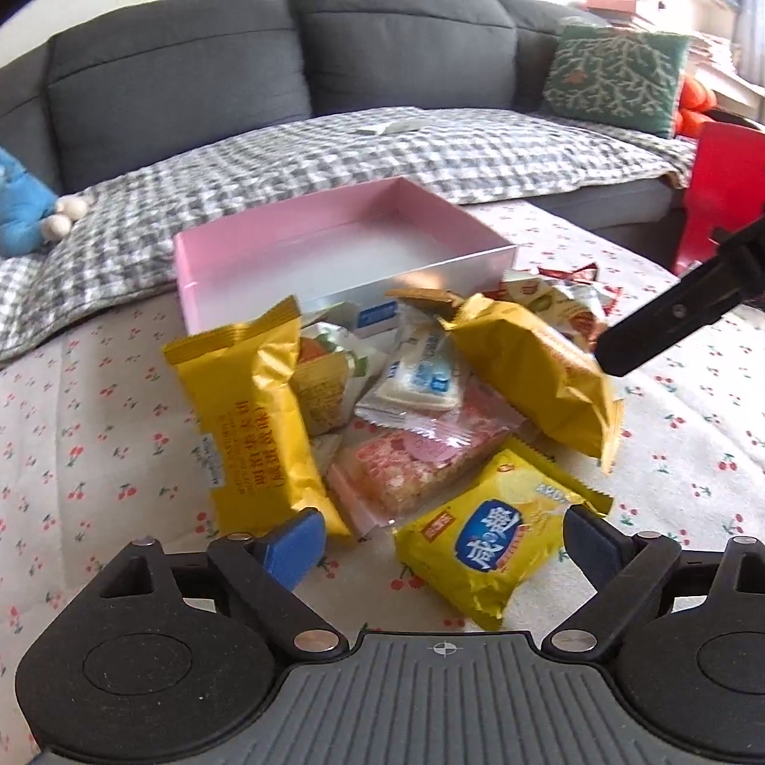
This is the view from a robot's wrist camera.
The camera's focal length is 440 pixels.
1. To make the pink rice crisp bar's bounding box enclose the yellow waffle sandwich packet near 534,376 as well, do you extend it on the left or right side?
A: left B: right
B
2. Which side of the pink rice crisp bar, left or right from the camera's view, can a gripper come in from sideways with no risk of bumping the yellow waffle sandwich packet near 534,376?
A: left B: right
A
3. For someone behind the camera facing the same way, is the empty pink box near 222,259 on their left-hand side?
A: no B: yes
B
